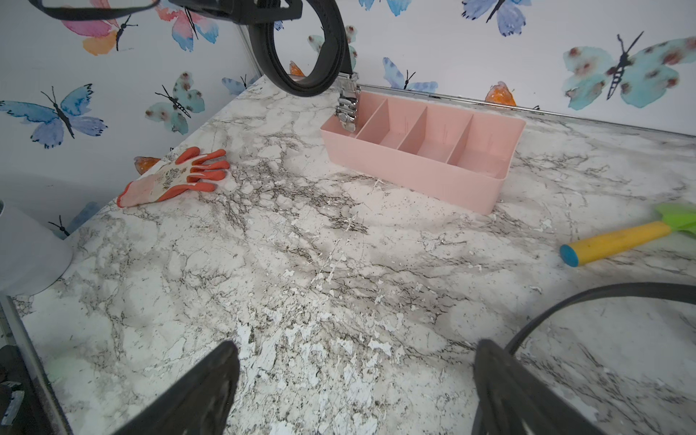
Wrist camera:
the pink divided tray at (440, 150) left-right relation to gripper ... right
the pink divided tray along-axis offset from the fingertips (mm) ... 366
